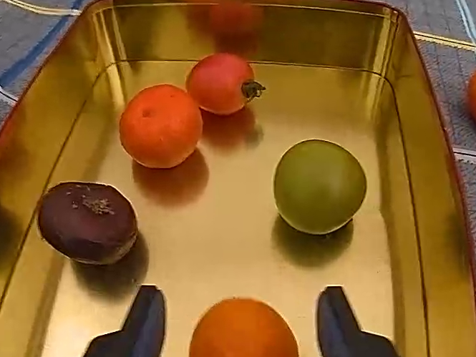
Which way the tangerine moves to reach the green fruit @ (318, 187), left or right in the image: right.
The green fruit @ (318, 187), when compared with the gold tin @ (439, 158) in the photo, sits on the left.
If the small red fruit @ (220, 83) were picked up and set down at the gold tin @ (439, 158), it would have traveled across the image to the right.
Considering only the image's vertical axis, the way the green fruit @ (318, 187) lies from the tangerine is down.
